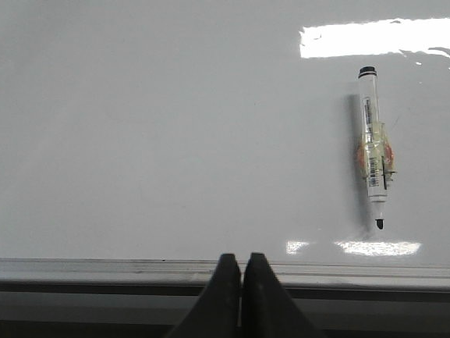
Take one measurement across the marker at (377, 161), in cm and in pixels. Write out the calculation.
Actual span ≈ 13.6 cm
Opposite edges: (372, 66), (381, 229)
Span in pixels = √((381 - 372)² + (229 - 66)²) = 163 px
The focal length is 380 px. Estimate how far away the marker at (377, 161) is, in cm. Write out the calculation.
Depth = focal length · actual span / span in pixels = 380 · 13.6 / 163 = 31.7 cm
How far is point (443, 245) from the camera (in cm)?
31.5
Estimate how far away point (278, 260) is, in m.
0.318
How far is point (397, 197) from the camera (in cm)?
32.6
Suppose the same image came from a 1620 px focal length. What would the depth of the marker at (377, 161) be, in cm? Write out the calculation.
Depth = focal length · actual span / span in pixels = 1620 · 13.6 / 163 = 135.2 cm
